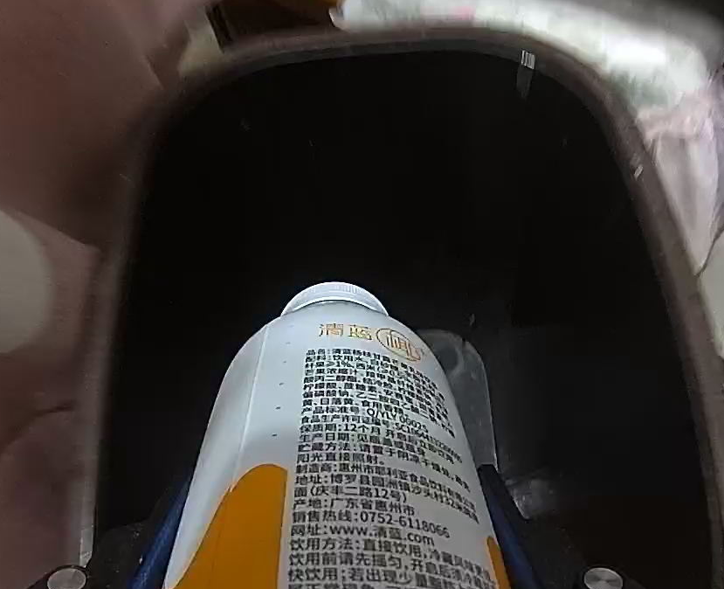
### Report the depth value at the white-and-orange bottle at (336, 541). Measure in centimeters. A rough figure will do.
approx. 7 cm

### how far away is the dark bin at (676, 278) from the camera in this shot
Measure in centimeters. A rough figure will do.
approx. 16 cm

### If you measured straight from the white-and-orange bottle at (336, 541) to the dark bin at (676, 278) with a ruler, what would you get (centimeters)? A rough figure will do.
approx. 15 cm

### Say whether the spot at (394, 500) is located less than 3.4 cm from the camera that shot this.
no

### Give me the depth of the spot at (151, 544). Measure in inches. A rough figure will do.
approx. 3 in

